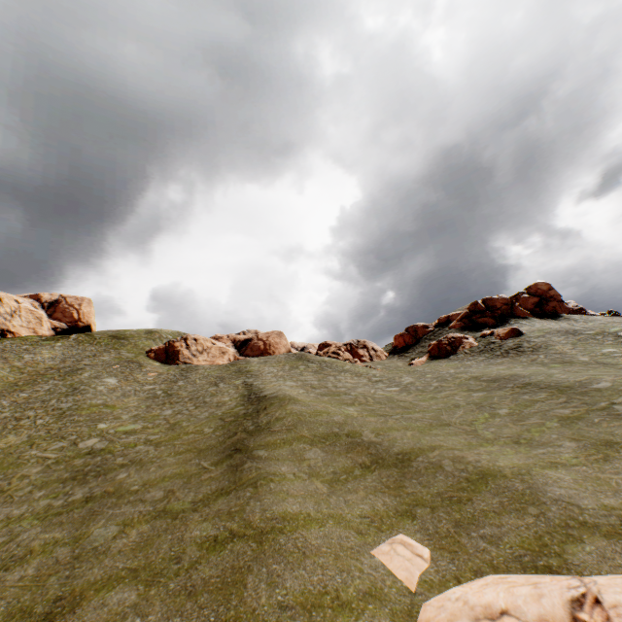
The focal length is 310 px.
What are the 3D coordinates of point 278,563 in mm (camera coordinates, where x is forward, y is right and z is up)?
(8188, -857, -6640)

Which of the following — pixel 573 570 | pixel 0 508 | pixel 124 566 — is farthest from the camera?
pixel 0 508

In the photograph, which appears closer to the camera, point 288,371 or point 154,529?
point 154,529

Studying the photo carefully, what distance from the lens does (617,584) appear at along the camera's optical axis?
632cm

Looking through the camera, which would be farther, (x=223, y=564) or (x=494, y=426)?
(x=494, y=426)

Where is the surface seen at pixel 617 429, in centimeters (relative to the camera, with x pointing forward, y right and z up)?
(1390, 1370, -528)

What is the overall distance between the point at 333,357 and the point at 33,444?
113ft

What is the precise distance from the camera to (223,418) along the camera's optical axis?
2364 cm

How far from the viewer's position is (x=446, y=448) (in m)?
14.4

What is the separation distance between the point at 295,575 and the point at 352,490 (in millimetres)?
4892

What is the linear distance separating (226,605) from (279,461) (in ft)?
24.3

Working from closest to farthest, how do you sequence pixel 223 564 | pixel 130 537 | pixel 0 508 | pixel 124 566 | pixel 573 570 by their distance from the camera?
1. pixel 573 570
2. pixel 223 564
3. pixel 124 566
4. pixel 130 537
5. pixel 0 508

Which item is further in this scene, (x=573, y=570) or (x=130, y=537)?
(x=130, y=537)

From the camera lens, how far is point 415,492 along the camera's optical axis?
11.5 meters

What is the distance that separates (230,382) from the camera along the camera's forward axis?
3466 centimetres

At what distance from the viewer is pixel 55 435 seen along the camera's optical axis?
2325 centimetres

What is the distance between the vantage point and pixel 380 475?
13.0m

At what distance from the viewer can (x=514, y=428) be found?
1641cm

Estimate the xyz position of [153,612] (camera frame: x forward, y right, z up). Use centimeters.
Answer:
(748, -380, -726)

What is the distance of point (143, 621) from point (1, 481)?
1678cm

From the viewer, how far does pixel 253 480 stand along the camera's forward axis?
12766 mm

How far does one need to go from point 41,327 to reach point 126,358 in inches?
1060

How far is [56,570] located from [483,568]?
12.8m
